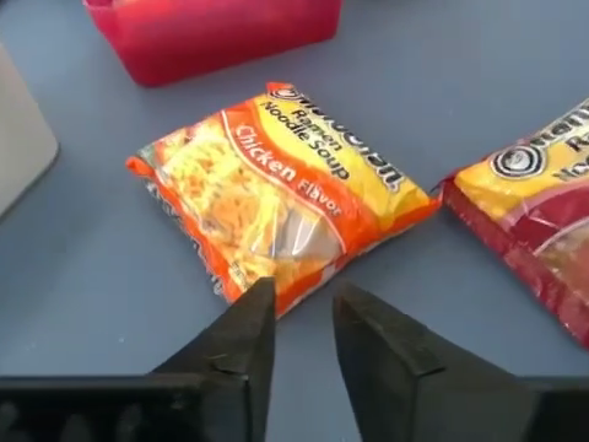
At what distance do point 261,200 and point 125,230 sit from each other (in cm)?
9.3

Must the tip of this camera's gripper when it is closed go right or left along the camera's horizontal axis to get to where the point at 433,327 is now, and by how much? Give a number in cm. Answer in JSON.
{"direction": "right", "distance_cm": 6.1}

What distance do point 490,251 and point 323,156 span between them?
0.10 meters

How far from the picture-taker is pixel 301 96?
22.9 cm

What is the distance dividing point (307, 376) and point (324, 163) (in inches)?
3.85

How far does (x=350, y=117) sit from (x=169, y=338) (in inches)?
6.97

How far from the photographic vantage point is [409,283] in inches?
7.87

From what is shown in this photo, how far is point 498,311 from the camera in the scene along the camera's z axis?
0.623ft

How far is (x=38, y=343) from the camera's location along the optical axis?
19.0 centimetres

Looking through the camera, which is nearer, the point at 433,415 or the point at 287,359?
the point at 433,415

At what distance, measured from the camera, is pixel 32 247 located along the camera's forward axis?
22.2 cm

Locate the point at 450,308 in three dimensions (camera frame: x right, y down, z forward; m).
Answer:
(0.073, 0.041, 0.192)

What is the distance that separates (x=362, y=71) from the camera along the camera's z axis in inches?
11.48

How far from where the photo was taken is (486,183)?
0.665ft

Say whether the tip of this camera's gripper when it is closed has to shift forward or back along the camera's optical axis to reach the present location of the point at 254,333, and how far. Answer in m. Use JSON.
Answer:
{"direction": "back", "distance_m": 0.039}

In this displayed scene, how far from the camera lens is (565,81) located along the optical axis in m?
0.27

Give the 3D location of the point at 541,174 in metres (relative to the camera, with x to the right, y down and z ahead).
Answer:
(0.116, -0.022, 0.194)

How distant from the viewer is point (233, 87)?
0.29 meters

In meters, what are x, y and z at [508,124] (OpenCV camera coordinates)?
(0.132, -0.060, 0.255)

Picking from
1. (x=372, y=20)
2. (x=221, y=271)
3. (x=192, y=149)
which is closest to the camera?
(x=221, y=271)

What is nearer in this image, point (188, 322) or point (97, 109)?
point (188, 322)

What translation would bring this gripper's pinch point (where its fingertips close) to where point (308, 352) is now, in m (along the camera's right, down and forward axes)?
(0.003, 0.041, 0.073)

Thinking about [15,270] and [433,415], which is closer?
[433,415]

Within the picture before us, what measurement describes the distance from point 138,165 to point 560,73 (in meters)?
0.28

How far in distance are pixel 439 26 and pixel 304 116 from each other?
0.582 ft

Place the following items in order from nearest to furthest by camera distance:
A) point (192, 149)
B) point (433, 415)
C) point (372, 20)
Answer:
point (433, 415)
point (192, 149)
point (372, 20)

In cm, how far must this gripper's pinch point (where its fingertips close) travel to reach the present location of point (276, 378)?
8.5
